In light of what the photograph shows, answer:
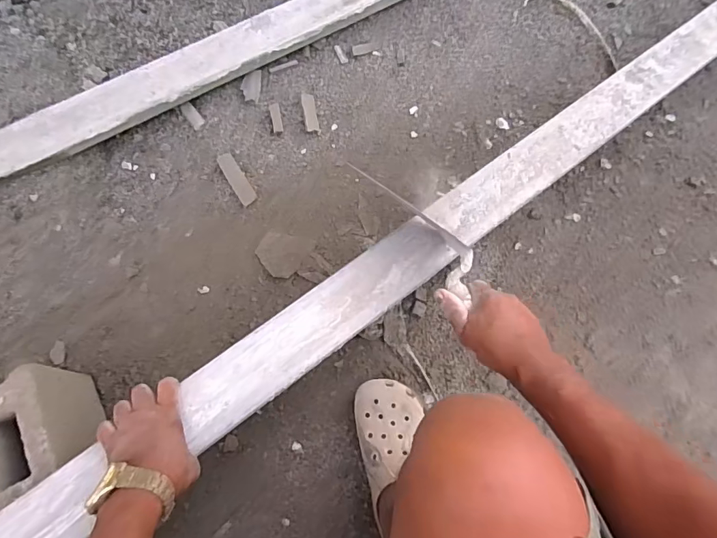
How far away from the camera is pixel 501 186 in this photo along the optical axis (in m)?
0.666

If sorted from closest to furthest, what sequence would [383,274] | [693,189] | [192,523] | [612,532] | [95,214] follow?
1. [612,532]
2. [383,274]
3. [192,523]
4. [95,214]
5. [693,189]

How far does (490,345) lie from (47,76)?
877 mm

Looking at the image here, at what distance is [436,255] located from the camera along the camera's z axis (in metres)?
0.612

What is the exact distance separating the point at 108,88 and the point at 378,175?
51.3cm

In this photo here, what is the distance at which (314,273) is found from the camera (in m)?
0.810

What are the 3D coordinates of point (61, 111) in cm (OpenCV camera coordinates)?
(-52.3, -27.6, 74.3)

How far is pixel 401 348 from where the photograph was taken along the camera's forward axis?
0.782m

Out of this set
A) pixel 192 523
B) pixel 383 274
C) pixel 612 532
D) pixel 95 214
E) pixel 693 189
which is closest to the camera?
pixel 612 532

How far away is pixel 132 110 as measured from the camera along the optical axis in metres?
0.761

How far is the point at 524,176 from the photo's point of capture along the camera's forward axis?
0.677 meters

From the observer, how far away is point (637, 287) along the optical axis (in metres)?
0.839

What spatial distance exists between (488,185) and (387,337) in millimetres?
299

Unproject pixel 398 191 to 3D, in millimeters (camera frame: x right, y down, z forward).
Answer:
(73, -148, 856)

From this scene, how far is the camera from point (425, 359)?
785 millimetres

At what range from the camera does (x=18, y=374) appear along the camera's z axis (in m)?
0.559

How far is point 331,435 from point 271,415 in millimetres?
101

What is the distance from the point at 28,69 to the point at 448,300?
0.838 m

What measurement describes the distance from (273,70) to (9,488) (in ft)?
2.594

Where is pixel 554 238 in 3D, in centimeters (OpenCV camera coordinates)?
(35.9, -5.9, 86.7)

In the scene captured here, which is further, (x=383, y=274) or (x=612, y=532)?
(x=383, y=274)

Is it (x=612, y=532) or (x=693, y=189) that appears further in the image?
(x=693, y=189)
